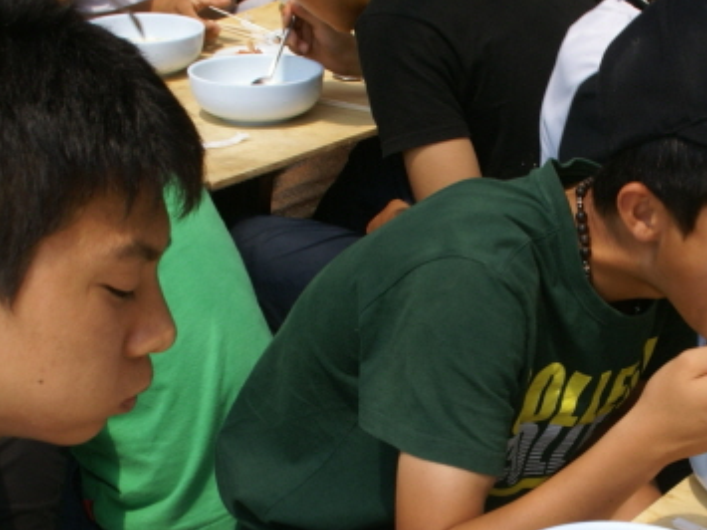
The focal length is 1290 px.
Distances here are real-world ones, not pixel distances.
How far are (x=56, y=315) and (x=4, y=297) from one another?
0.05 metres

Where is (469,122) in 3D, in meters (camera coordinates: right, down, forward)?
(0.29, -0.35, 3.25)

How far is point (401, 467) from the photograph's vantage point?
1.76m

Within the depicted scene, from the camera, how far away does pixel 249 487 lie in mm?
2156

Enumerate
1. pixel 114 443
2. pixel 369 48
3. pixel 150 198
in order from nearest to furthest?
1. pixel 150 198
2. pixel 114 443
3. pixel 369 48

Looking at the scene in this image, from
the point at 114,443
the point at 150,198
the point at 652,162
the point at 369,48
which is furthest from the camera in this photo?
the point at 369,48

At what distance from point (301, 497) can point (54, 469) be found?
0.68m

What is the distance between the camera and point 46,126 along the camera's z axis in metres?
1.32

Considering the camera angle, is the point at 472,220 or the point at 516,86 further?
the point at 516,86

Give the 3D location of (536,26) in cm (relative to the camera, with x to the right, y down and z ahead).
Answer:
(45, -58, 318)

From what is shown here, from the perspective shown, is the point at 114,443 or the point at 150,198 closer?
the point at 150,198

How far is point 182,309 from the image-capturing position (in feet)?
8.61

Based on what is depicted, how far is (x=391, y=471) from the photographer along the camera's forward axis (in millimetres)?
2067

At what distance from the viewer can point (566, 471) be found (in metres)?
1.69

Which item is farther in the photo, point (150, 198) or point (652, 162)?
point (652, 162)

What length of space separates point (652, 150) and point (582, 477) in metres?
0.48

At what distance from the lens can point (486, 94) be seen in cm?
319

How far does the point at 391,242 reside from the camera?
195 cm

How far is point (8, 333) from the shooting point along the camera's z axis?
1309mm

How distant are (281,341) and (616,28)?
36.0 inches

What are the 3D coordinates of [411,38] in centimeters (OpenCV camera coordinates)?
(14, -53, 312)

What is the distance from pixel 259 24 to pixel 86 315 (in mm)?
3229

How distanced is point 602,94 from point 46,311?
3.03ft
